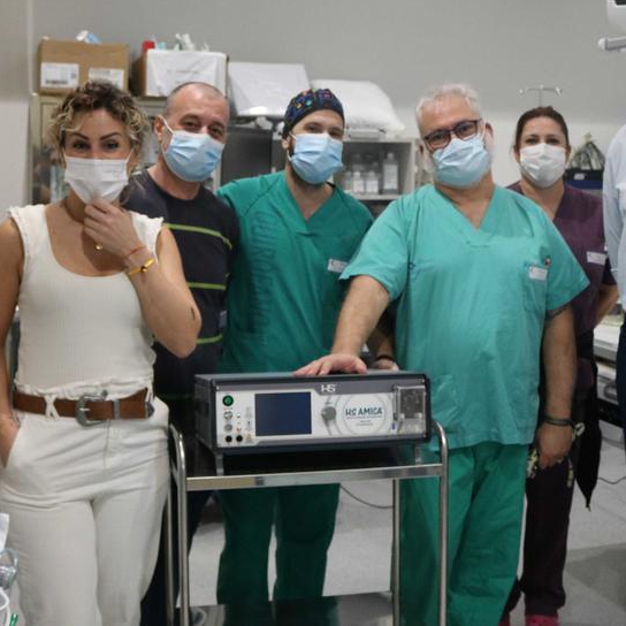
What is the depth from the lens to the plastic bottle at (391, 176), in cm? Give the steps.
Edge pixels: (390, 153), (390, 194)
True size across the view ≈ 21.2 cm
Size in the image = 194 - 153 = 41 px
Focal length ≈ 1070 px
Distance from the camera = focal length * true size / size in the image = 1070 * 21.2 / 41 = 553.3 cm
